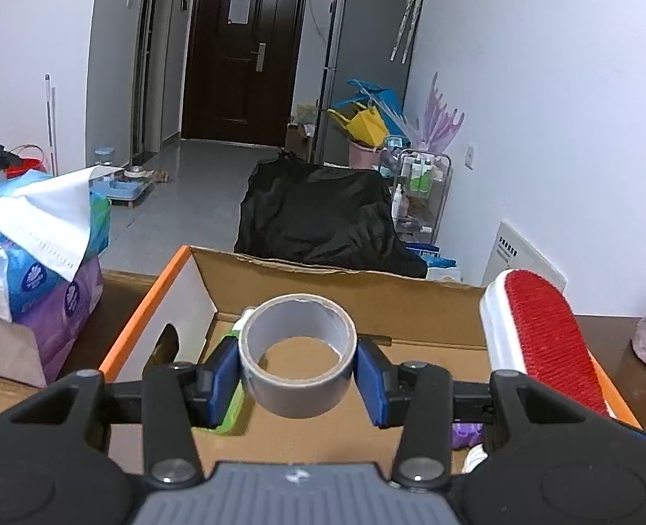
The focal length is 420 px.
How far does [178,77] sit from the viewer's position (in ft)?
12.837

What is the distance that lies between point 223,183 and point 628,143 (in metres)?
2.800

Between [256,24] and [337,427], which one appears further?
[256,24]

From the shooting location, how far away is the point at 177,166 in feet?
11.097

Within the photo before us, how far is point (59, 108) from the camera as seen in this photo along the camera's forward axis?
2.077 m

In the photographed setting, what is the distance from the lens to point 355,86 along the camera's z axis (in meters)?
2.595

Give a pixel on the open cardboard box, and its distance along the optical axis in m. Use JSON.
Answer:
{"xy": [358, 300], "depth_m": 0.371}

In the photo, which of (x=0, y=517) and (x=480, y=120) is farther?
(x=480, y=120)

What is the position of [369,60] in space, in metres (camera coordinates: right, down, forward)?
(0.322, -1.328, 2.576)

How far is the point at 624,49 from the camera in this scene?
73.6cm

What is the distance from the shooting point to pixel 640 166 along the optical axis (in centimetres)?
73.3

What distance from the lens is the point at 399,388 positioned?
0.110m

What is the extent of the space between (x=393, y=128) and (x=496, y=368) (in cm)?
228.0

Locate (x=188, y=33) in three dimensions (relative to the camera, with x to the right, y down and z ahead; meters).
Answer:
(-1.391, -2.387, 3.810)

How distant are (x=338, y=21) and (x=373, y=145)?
90.8 centimetres

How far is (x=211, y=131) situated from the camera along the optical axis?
4337 mm

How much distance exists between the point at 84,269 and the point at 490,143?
1.511m

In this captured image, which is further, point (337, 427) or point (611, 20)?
point (611, 20)
